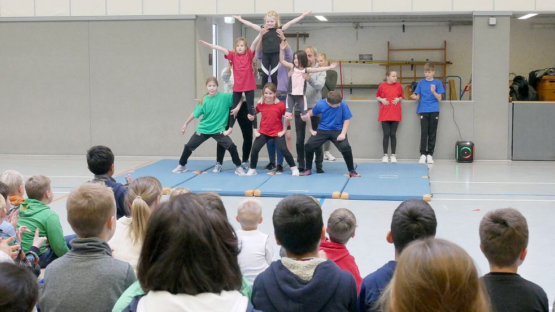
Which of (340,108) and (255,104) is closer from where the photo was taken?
(340,108)

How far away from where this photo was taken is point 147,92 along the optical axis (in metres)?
12.2

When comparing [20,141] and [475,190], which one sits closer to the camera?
[475,190]

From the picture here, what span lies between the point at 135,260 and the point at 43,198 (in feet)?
4.03

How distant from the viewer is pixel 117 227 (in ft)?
13.0

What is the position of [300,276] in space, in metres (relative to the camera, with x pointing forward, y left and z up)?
(2.70, -0.10, -0.51)

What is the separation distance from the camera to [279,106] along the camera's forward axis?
970 cm

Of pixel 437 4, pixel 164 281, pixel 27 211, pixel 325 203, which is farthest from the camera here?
pixel 437 4

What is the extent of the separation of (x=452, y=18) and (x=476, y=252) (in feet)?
41.0

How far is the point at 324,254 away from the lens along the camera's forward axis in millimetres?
3523

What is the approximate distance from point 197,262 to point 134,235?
198cm

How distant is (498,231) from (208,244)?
60.5 inches

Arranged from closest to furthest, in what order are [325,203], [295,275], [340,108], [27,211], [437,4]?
1. [295,275]
2. [27,211]
3. [325,203]
4. [340,108]
5. [437,4]

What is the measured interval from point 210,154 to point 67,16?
375 centimetres

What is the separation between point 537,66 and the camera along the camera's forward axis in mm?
16719

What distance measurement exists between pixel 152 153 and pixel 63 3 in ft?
10.8

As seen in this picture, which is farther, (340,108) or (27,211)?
(340,108)

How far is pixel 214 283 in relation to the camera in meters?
1.90

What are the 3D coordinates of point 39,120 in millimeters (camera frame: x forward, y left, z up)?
(12508, 4644, 693)

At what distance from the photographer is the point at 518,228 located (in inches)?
112

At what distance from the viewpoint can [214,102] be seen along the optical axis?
9992 mm

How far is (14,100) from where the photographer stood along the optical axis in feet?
41.0

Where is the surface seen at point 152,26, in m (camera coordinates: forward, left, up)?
(11.98, 2.33, 2.41)
